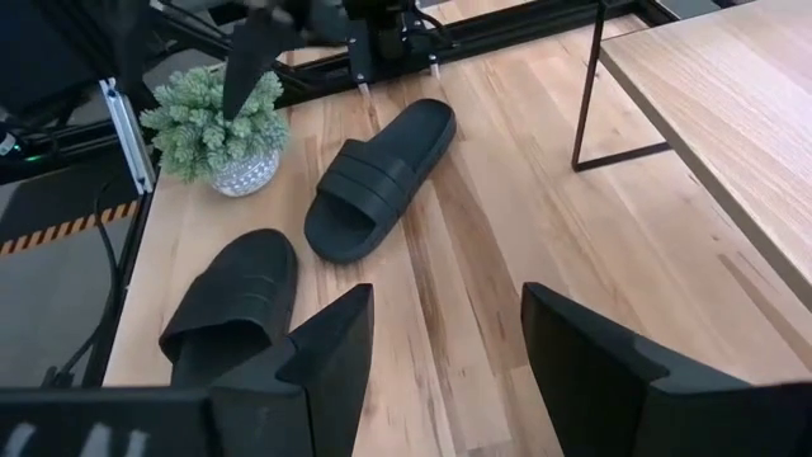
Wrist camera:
[request] Is the breadth of the black slide @ [376, 173] smaller than 15 centimeters?
[reply] yes
[request] Camera distance of the black slide @ [376, 173], in centimetres?
[reply] 42.4 centimeters
